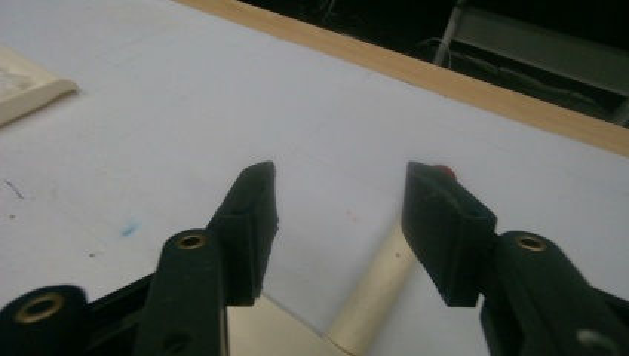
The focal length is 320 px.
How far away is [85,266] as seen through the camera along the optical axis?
0.581 feet

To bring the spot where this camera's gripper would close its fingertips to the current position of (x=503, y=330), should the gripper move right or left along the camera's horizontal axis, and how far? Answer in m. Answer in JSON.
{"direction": "right", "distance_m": 0.028}

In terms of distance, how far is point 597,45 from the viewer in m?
1.239

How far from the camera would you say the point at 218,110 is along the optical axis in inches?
11.00

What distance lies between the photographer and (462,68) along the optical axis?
1.533 meters

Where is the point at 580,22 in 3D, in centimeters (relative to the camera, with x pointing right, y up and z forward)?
(101.6, 59.0, 122.1)

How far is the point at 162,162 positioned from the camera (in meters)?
0.234

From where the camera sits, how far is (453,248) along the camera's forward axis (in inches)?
3.00

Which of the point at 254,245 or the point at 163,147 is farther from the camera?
the point at 163,147

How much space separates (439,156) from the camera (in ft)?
0.861

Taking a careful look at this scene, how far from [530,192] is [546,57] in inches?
57.44

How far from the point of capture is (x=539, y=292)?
55 mm

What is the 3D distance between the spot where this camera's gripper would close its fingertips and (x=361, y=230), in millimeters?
103

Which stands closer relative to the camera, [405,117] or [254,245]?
[254,245]

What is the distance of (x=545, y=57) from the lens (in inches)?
52.97

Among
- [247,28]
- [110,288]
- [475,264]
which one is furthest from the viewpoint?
[247,28]

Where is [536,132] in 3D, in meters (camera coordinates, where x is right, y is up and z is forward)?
(0.205, 0.042, 0.295)

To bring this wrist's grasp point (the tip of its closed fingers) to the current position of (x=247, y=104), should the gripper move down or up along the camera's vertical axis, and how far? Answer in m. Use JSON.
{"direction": "up", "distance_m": 0.072}

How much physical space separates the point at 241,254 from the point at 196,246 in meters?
0.011

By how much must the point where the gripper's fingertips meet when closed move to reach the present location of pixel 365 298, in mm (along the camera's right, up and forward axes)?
(20, -60, 65)

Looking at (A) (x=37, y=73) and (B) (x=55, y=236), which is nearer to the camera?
(B) (x=55, y=236)

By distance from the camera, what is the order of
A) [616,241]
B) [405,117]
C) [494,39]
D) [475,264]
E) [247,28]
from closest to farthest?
[475,264] < [616,241] < [405,117] < [247,28] < [494,39]

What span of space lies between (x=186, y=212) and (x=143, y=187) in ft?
0.128

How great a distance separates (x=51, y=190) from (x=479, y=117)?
0.348m

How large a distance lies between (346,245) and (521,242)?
137 mm

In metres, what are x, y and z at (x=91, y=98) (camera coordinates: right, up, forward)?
(-0.193, 0.069, 0.277)

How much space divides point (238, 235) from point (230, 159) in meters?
0.176
